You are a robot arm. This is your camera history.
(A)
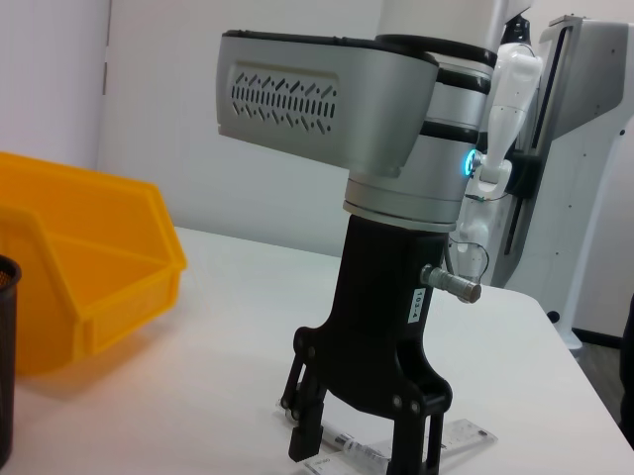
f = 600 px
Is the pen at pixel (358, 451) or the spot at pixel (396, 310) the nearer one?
The spot at pixel (396, 310).

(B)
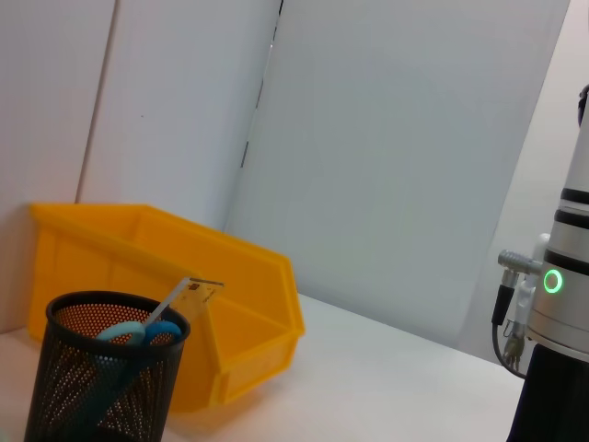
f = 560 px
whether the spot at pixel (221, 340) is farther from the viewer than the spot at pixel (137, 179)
No.

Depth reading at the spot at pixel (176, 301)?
313 millimetres.

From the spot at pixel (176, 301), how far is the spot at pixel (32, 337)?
255 millimetres.

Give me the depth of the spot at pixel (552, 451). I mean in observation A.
425 millimetres.

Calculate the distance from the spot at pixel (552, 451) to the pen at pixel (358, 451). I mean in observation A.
153 millimetres.

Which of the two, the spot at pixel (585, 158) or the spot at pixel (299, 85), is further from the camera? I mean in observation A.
The spot at pixel (585, 158).

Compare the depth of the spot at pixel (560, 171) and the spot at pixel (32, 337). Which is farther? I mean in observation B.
The spot at pixel (560, 171).

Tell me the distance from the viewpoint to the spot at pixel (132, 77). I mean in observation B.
560 millimetres.

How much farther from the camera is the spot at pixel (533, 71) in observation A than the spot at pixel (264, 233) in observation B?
853 millimetres.

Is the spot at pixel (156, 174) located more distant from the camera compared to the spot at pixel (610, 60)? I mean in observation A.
No.

